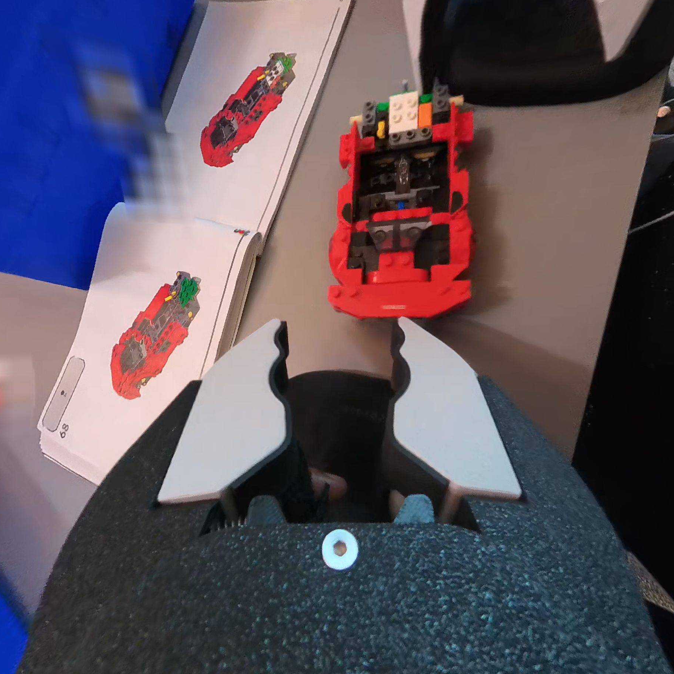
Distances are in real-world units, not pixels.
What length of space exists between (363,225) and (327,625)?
15.3 cm

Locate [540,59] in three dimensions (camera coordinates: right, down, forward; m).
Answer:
(0.102, -0.139, 0.151)

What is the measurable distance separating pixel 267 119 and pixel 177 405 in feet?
0.71

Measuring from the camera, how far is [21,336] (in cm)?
24.8

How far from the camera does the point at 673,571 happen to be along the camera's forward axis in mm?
139

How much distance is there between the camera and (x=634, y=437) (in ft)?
0.45

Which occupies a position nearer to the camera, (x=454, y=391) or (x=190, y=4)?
(x=454, y=391)

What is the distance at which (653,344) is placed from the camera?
13.7 centimetres

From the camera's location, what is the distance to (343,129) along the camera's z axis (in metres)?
0.20

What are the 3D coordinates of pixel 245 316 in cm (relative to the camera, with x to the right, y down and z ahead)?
(-5.9, -1.3, 19.5)

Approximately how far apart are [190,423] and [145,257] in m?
0.19

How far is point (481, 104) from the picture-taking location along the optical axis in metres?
0.17

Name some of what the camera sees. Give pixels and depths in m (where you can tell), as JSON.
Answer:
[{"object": "grey table", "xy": [543, 255], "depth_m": 0.151}, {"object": "red car", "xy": [402, 212], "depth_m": 0.157}, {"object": "booklet", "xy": [200, 235]}]

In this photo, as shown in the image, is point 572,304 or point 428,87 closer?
point 572,304

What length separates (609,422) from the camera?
140 mm

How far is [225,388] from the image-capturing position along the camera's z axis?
9.0 centimetres

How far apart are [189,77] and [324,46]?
0.375ft

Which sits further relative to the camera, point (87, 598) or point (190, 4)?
point (190, 4)
